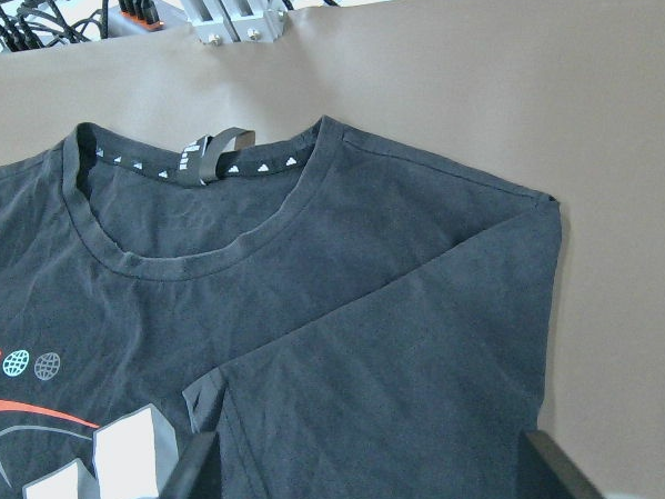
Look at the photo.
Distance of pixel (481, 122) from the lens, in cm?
~32.3cm.
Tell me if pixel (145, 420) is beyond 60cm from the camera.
No.
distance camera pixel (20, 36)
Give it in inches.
~20.7in.
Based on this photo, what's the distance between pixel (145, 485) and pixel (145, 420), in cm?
~3.4cm.
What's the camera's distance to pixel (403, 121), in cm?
~33.8cm.
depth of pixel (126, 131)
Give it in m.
~0.394m.
